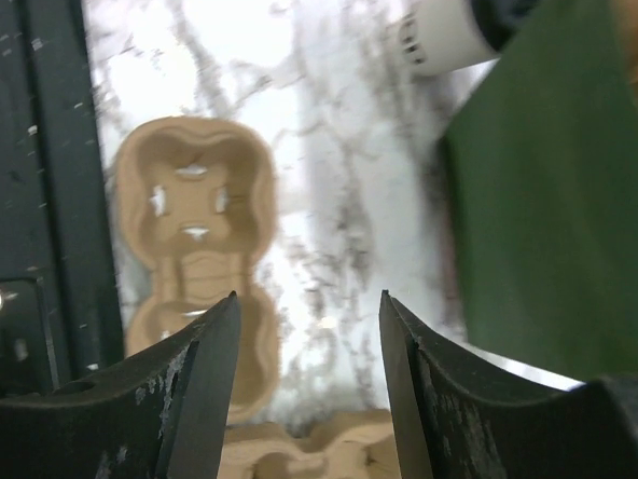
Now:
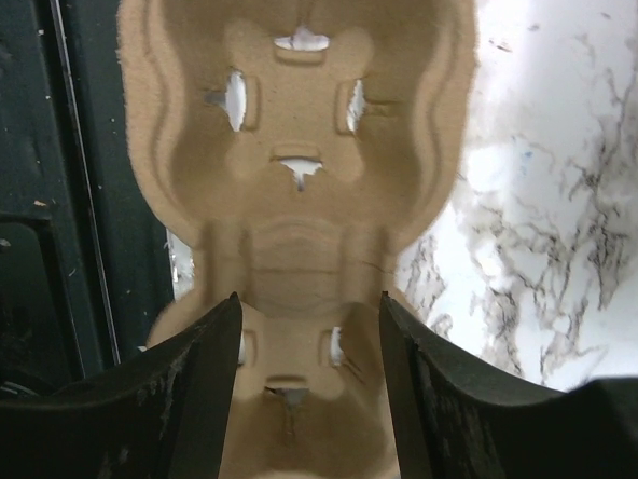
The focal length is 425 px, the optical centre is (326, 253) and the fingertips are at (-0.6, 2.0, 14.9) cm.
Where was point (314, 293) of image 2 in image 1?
[216, 289]
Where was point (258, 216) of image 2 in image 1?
[182, 253]
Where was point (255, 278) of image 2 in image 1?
[186, 284]
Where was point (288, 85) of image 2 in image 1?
[185, 191]
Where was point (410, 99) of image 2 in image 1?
[248, 194]
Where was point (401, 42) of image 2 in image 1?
[242, 169]
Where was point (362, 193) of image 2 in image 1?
[231, 240]
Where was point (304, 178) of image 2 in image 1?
[200, 236]
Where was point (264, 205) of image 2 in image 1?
[183, 248]
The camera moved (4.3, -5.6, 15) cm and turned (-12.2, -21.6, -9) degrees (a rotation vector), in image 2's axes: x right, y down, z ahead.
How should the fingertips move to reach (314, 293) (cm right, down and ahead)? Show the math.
Match in image 1: (216, 289)
Lens distortion: small
Without the rotation = (216, 289) rotated by (12.2, 21.6, 9) degrees = (382, 193)
Shift in y = 193 − 293 = -100 px
Pixels from centre = 193 − 253 = -60 px
Depth = (focal length × move down − pixels from centre × move ahead) / shift = (425 × (-5.6) − (-60) × 15) / (-100) = (-2380 − (-900)) / (-100) = -1480 / (-100) = 14.8 cm
Right of the camera = (x − centre x) × depth / focal length = (314 − 326) × 14.8 / 425 = -0.4 cm
Down from the camera = (y − centre y) × depth / focal length = (293 − 253) × 14.8 / 425 = 1.4 cm
From the fingertips = (right, down, depth) − fingertips = (-0.4, 1.4, 14.8) − (-0.6, 2.0, 14.9) = (0.2, -0.6, -0.1) cm
Between the fingers? yes
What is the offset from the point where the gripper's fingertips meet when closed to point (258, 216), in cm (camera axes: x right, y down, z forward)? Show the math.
Match in image 1: (182, 253)
Lens distortion: small
Without the rotation = (182, 253) rotated by (12.2, 21.6, 9) degrees = (355, 153)
Shift in x = 355 − 258 = 97 px
Pixels from centre = 355 − 326 = 29 px
Depth = (focal length × move right − pixels from centre × move ahead) / shift = (425 × 4.3 − 29 × 15) / 97 = (1827.5 − 435) / 97 = 1392.5 / 97 = 14.4 cm
Right of the camera = (x − centre x) × depth / focal length = (258 − 326) × 14.4 / 425 = -2.3 cm
Down from the camera = (y − centre y) × depth / focal length = (216 − 253) × 14.4 / 425 = -1.3 cm
From the fingertips = (right, down, depth) − fingertips = (-2.3, -1.3, 14.4) − (-0.6, 2.0, 14.9) = (-1.7, -3.3, -0.5) cm
Between the fingers? no
